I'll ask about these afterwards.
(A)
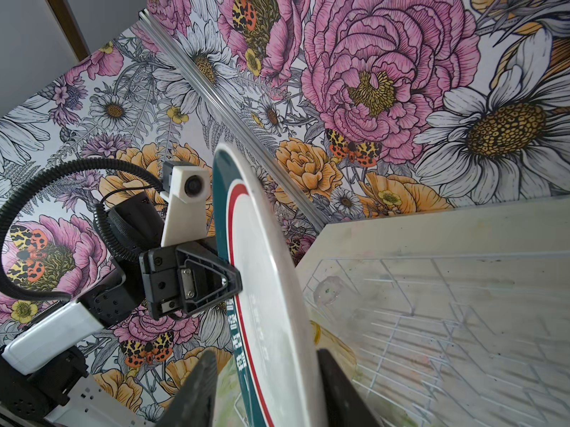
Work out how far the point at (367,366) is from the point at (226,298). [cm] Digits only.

35.4

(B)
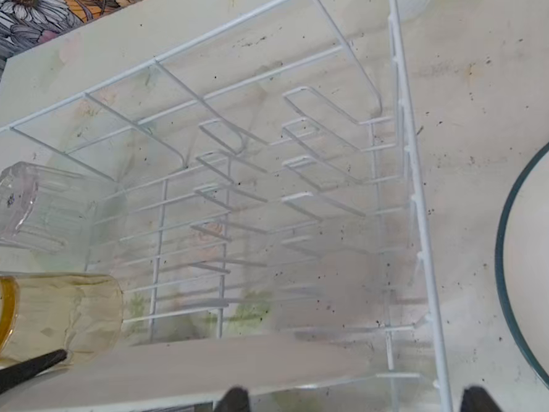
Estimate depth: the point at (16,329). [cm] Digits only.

37.1

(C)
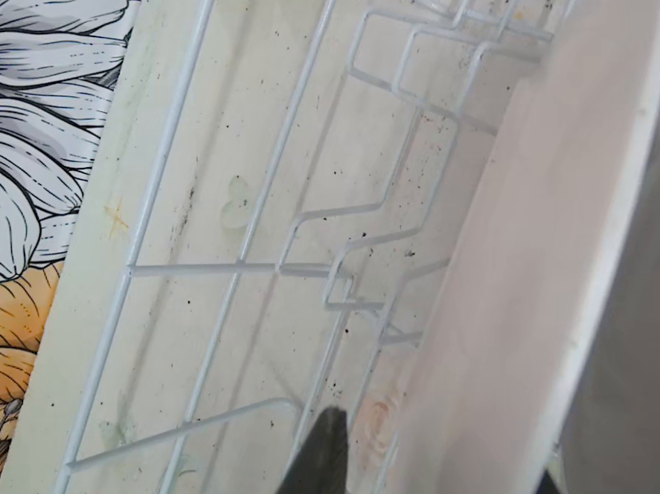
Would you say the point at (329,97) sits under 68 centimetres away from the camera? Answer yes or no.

Yes

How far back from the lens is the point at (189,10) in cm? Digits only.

37.1

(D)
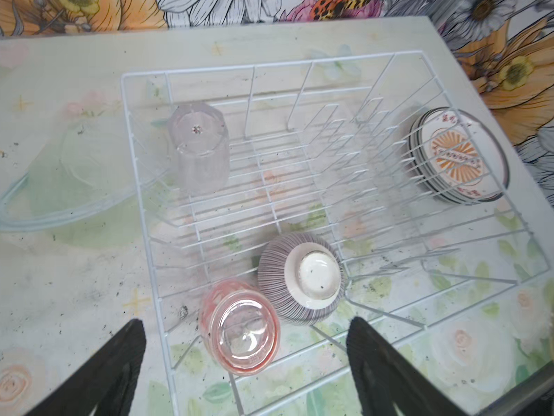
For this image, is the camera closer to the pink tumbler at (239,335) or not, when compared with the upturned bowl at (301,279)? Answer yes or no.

Yes

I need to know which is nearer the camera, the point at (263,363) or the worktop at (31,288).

point at (263,363)

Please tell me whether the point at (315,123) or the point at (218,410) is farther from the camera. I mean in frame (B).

point at (315,123)

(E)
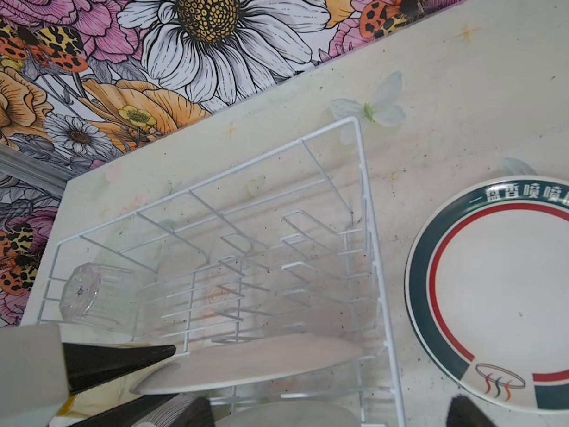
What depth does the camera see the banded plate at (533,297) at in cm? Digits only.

22.3

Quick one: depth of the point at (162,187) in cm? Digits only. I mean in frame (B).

48.7

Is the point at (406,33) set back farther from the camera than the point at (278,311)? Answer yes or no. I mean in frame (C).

No

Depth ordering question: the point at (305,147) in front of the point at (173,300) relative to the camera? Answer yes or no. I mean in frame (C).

Yes

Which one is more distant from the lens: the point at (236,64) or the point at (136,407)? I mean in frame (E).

point at (236,64)

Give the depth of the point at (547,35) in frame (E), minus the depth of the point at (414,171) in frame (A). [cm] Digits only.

-27.8

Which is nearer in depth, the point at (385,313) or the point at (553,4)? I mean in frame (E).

point at (385,313)

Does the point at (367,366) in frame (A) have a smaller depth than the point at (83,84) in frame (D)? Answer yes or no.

No

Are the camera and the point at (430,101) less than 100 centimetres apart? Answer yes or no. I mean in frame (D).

Yes

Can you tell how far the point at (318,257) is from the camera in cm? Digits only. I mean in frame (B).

34.6

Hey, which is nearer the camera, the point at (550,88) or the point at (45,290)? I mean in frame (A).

point at (550,88)

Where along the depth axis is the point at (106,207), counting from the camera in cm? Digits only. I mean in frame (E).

69.9

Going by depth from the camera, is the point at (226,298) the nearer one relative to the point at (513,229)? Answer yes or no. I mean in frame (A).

Yes

